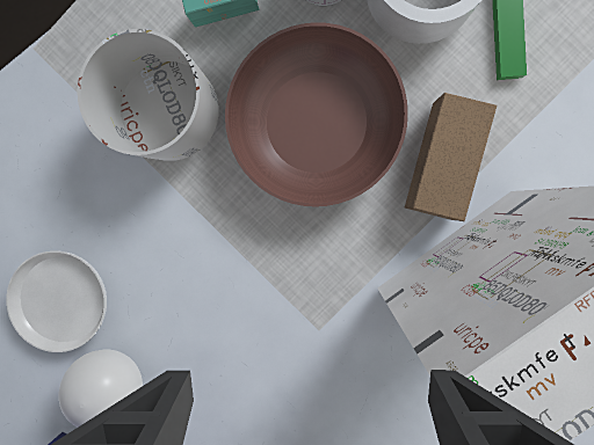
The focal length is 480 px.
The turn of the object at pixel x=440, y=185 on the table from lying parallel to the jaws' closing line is 75°.
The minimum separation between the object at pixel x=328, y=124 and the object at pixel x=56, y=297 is 17cm.
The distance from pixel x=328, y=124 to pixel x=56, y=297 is 30cm.
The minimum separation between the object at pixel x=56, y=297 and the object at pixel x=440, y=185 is 28cm.
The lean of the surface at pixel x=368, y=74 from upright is 48°.
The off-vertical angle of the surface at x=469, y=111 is 90°.
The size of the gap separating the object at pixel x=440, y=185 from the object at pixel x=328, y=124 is 2cm.
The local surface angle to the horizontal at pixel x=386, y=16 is 90°.
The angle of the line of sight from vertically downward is 4°.
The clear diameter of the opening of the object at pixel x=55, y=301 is 9cm.
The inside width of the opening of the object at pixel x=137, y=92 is 9cm.
